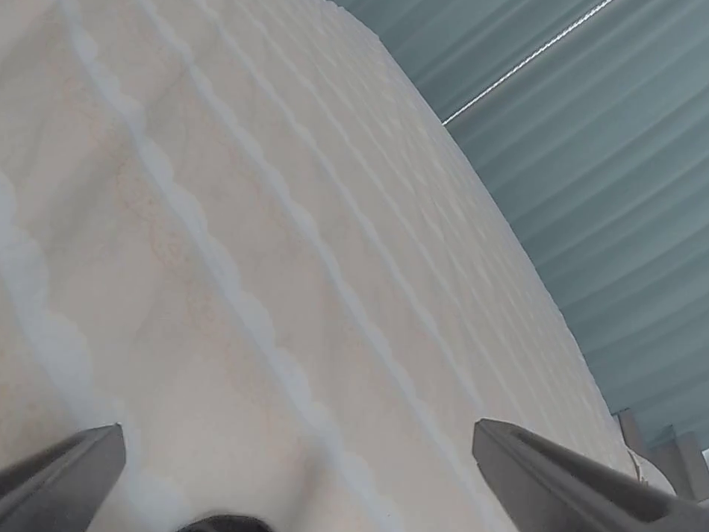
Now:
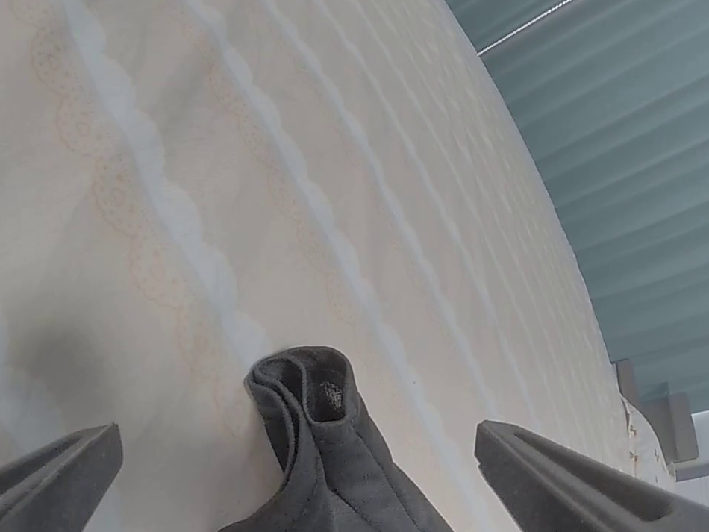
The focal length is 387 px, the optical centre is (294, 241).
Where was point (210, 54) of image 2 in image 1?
[122, 150]
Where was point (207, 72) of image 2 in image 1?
[115, 173]
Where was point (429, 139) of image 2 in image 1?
[395, 219]
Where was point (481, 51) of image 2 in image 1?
[445, 120]
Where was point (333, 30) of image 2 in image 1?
[280, 112]
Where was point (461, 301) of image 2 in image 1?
[444, 402]
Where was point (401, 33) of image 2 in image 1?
[360, 109]
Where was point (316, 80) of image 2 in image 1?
[257, 169]
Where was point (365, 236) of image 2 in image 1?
[317, 349]
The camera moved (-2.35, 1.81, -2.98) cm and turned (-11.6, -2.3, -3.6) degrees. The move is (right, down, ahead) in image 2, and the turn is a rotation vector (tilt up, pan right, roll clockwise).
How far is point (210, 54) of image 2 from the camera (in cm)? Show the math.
Match in image 1: (122, 150)
Lens distortion: too large to triangulate
Depth ≈ 17.9 cm
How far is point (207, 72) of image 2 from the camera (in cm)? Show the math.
Match in image 1: (115, 173)
Lens distortion: too large to triangulate
Depth ≈ 17.3 cm
